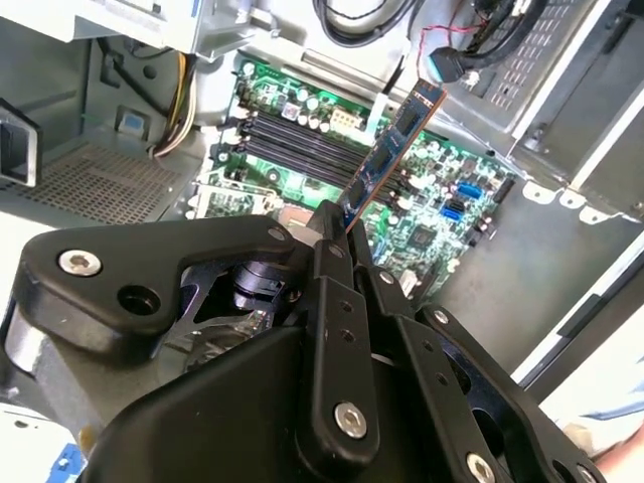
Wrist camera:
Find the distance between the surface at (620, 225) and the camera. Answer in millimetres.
234
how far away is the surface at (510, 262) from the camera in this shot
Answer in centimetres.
32.0
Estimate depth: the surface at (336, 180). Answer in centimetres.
33.4
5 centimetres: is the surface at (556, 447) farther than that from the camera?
yes
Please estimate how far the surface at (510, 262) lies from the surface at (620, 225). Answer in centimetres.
9.3
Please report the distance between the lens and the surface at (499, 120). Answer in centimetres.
21.2
